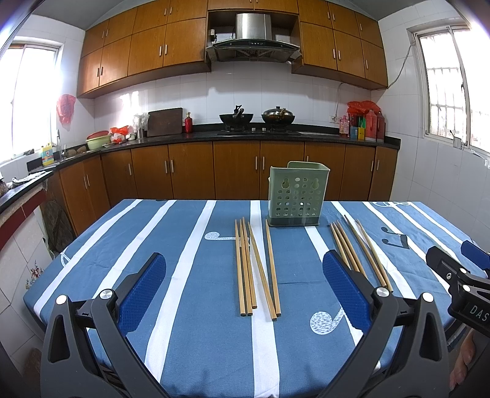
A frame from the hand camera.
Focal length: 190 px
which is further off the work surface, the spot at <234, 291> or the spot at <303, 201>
The spot at <303, 201>.
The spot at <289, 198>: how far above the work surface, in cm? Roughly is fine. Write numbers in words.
Seven centimetres.
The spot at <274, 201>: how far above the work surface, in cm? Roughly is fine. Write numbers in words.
Six centimetres.
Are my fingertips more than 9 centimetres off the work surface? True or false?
True.
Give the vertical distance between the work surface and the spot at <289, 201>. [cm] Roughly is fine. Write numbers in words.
Six centimetres.
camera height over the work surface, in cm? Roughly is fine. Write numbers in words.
Twenty-three centimetres.
